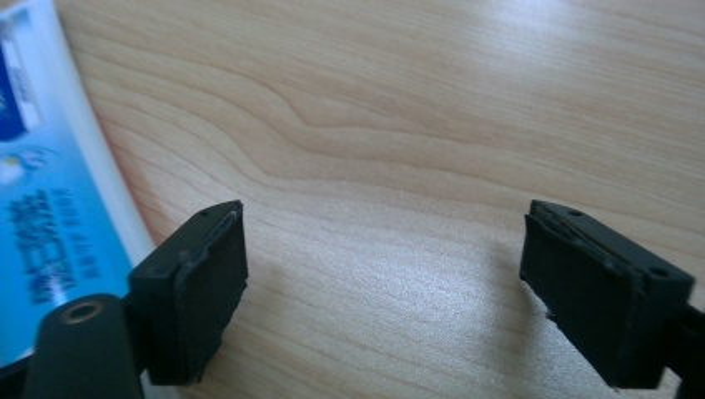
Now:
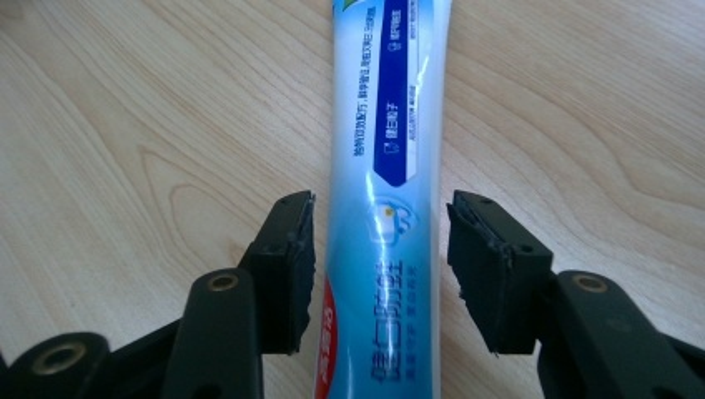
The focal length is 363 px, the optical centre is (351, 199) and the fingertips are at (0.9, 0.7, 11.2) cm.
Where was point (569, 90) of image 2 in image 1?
[246, 59]
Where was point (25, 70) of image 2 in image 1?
out of view
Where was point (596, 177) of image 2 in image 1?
[272, 124]
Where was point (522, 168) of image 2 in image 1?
[204, 134]
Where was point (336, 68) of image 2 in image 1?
out of view
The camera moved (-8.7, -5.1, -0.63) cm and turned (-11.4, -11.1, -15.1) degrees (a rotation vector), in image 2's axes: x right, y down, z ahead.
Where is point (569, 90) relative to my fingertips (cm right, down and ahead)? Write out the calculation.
In image 1: (246, 59)
Lens distortion: small
Corrected for the turn = (246, 59) rotated by (11.4, 11.1, 15.1) degrees = (364, -42)
Shift in x = 364 − 569 = -205 px
Pixels from centre = 364 − 351 = 13 px
Depth = (focal length × move right − pixels from centre × move ahead) / shift = (363 × (-8.7) − 13 × (-0.63)) / (-205) = (-3158.1 − (-8.19)) / (-205) = -3149.91 / (-205) = 15.4 cm
Right of the camera = (x − centre x) × depth / focal length = (569 − 351) × 15.4 / 363 = 9.2 cm
Down from the camera = (y − centre y) × depth / focal length = (90 − 199) × 15.4 / 363 = -4.6 cm
From the fingertips = (right, down, depth) − fingertips = (9.2, -4.6, 15.4) − (0.9, 0.7, 11.2) = (8.3, -5.3, 4.2) cm
Between the fingers? no
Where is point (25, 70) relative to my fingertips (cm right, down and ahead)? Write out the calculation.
In image 1: out of view, so can't triangulate
Depth ≈ 20.8 cm
Right of the camera ≈ -18.9 cm
Down from the camera ≈ -7.4 cm
From the fingertips = (right, down, depth) − fingertips = (-18.9, -7.4, 20.8) − (0.9, 0.7, 11.2) = (-19.8, -8.1, 9.6) cm
Between the fingers? no
